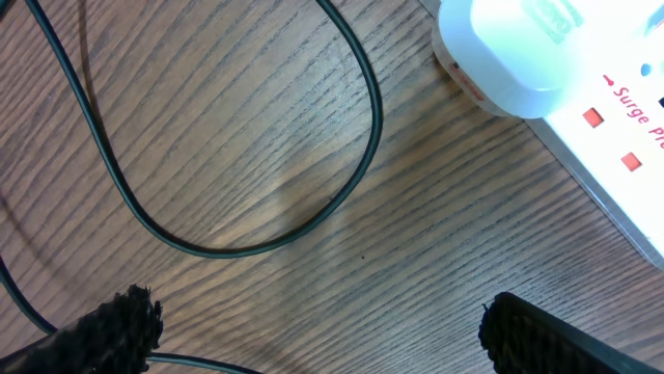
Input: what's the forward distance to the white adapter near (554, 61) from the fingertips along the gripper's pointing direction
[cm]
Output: Something like 2.9 cm.
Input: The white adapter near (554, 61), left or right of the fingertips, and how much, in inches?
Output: From here, 2.5 in right.
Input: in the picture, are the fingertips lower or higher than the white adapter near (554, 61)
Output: The fingertips are lower in the picture.
